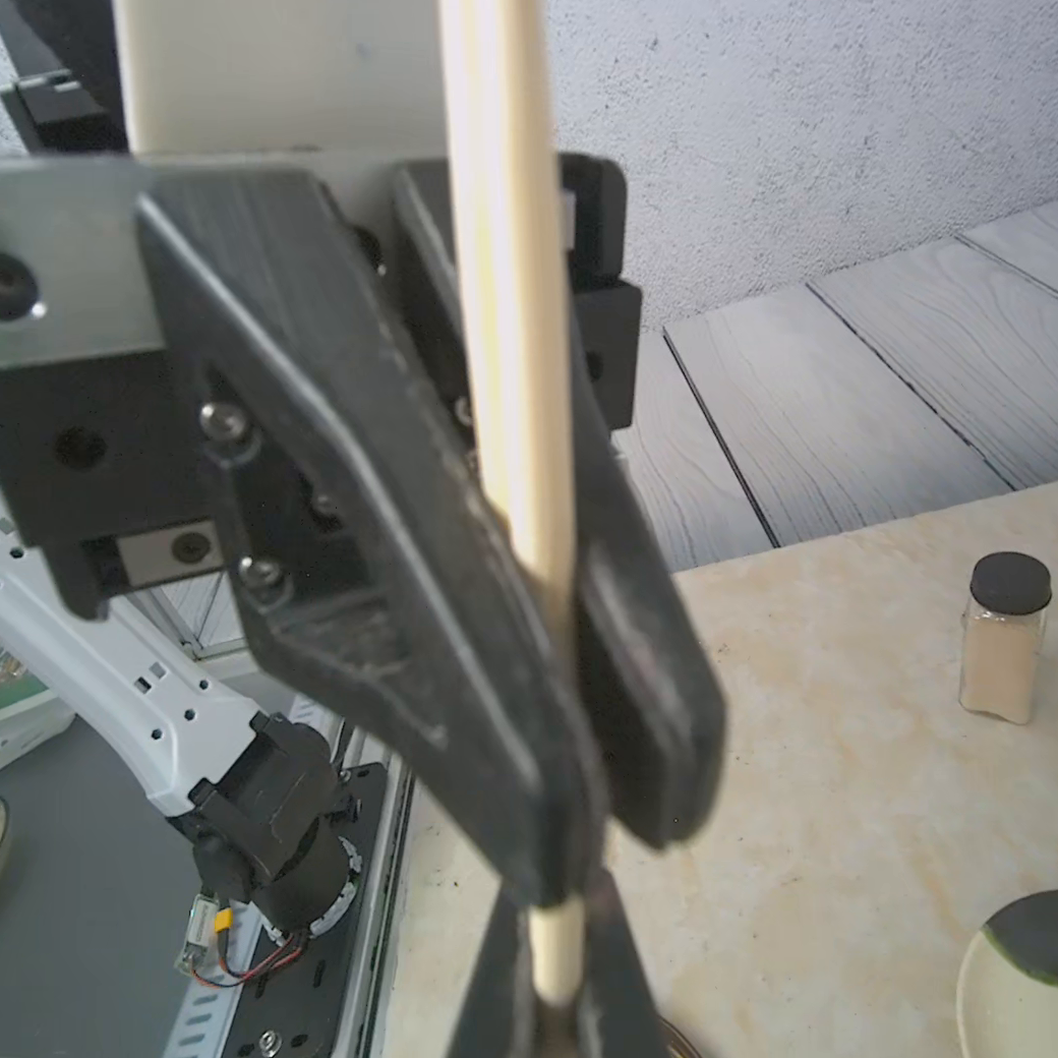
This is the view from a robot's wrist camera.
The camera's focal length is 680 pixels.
longest extent of the spice jar: 107 millimetres.
the spice jar observed depth: 424 millimetres.
